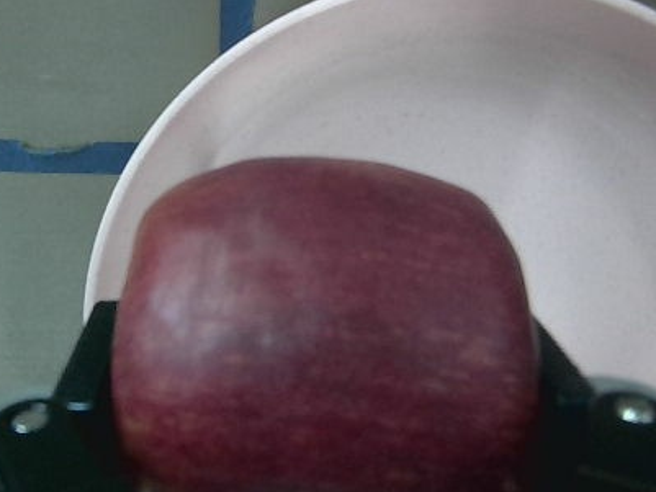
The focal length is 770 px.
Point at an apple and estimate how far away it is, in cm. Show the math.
Pixel: (326, 370)
Edges: (113, 351), (537, 351)
Apparent size = 537 − 113 = 424 px
Physical size ≈ 6.6 cm
Distance from the camera = focal length × physical size ÷ apparent size = 770 × 6.6 ÷ 424 = 12.0 cm
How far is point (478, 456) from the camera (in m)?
0.09
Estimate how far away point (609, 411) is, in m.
0.11
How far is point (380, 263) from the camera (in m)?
0.12
